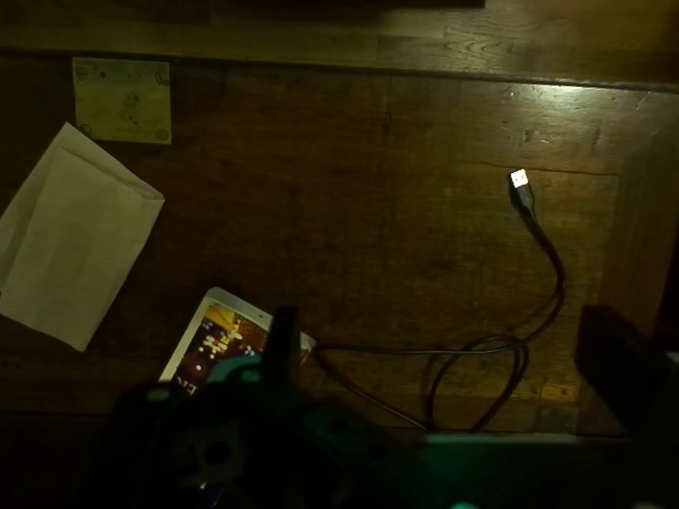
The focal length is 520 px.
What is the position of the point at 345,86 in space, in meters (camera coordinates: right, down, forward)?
(0.005, -0.138, 0.428)

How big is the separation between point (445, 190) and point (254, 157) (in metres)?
0.167

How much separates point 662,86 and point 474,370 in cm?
29.4

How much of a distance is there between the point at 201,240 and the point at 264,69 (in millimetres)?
156

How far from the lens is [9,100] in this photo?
1.420 feet

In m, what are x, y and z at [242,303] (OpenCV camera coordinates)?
(-0.087, 0.044, 0.467)

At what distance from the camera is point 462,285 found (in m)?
0.472

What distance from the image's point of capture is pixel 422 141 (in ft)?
1.441

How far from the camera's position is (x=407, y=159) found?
0.443 metres

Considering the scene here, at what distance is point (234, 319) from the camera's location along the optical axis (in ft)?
1.485

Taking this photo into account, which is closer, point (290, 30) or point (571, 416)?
point (290, 30)

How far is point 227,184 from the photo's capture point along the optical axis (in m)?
0.449

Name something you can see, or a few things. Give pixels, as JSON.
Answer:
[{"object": "cable", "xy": [555, 262]}]

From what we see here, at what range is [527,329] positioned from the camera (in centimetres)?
48.3

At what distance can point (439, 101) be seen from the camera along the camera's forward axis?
43.1 centimetres

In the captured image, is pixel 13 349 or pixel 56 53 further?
pixel 13 349

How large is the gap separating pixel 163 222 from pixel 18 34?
18.9 cm
